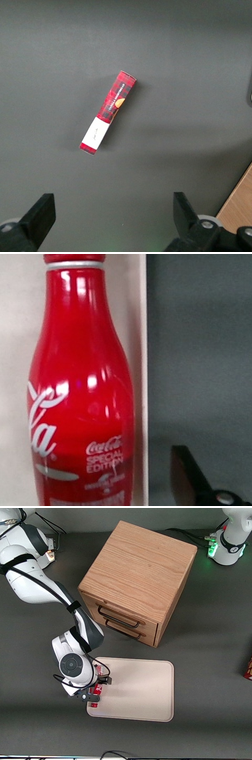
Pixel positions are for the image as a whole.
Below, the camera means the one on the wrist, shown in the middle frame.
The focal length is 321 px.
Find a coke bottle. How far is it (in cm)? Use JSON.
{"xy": [84, 409], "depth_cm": 14.3}
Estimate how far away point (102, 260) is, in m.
0.15
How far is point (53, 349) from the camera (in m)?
0.15
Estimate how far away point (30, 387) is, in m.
0.16
